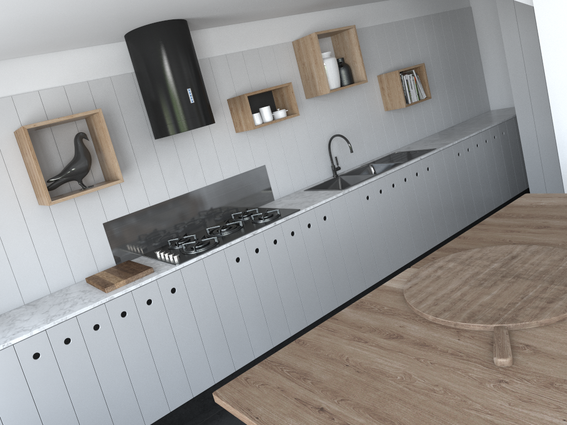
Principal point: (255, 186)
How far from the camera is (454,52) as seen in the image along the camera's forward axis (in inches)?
209

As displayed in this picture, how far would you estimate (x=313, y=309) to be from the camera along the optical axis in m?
3.39

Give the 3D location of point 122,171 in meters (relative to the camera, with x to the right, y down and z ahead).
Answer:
(-0.88, -0.10, 3.23)

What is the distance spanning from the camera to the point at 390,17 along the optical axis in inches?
187

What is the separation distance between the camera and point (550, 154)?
4464mm

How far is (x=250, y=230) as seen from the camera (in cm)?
316

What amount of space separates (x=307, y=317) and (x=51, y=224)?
1773 mm

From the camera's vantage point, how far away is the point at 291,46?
13.2 ft

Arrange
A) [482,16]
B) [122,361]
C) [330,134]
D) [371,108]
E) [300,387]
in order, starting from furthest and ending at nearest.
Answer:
[482,16] → [371,108] → [330,134] → [122,361] → [300,387]

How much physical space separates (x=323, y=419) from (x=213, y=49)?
296 cm

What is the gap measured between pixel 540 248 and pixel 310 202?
6.14 ft

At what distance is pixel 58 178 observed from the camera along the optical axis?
2.85 metres

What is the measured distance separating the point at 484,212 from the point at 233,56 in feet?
9.05

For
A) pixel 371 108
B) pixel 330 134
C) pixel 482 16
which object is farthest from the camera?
pixel 482 16

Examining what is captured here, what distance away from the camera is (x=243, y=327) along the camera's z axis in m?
3.07

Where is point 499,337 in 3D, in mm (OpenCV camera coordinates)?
(640, 397, 1282)

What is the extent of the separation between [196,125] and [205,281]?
0.97 metres

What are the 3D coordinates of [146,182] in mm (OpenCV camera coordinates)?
(-738, -27, 3319)

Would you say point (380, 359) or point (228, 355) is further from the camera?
point (228, 355)

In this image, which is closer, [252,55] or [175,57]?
[175,57]

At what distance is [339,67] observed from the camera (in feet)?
13.5

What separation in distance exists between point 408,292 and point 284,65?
2.70m

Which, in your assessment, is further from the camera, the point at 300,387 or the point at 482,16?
the point at 482,16
